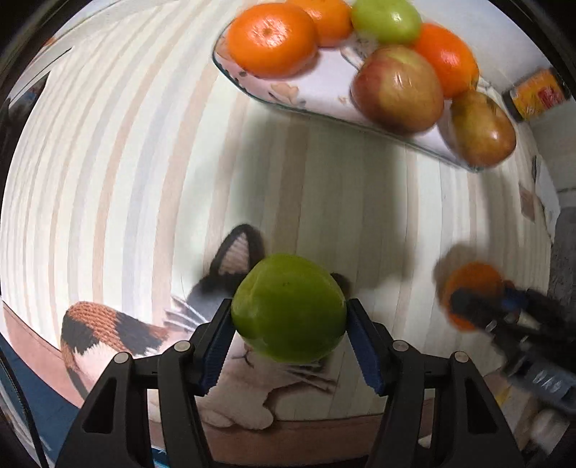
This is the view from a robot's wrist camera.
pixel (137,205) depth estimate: 12.5 cm
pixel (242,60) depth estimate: 10.0 cm
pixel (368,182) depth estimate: 14.2 cm
